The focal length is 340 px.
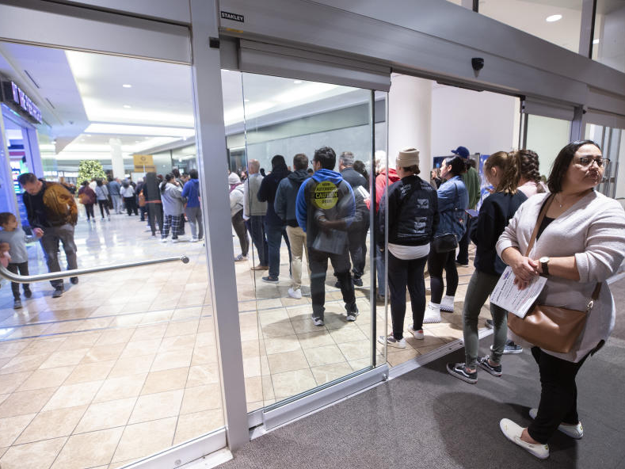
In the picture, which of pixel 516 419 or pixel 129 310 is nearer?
pixel 516 419

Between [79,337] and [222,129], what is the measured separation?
3.00 meters

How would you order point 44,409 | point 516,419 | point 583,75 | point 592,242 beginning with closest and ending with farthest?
point 592,242 → point 516,419 → point 44,409 → point 583,75

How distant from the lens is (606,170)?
14.8ft

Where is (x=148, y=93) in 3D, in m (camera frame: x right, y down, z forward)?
(-4.24, -3.65, 9.16)

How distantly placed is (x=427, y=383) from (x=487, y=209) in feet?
4.23

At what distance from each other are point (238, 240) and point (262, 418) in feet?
13.0

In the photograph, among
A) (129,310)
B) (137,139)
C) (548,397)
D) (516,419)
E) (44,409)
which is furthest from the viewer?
(137,139)

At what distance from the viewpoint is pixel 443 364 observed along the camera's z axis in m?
2.58

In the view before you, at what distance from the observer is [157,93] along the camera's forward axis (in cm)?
912

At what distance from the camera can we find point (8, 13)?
128 cm

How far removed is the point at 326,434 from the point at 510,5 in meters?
4.06

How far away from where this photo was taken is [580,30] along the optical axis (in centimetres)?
371

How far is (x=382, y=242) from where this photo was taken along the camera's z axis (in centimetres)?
251

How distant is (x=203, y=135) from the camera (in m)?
1.62

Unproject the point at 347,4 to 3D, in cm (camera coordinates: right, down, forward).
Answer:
(20, -128, 190)

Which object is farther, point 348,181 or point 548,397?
point 348,181

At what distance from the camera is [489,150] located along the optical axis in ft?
26.2

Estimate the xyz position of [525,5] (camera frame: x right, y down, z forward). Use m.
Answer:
(2.18, -2.34, 3.38)

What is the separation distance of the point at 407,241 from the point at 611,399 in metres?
1.67

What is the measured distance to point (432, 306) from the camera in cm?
341

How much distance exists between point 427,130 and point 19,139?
4.35 m

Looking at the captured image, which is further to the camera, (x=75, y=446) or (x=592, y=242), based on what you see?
(x=75, y=446)
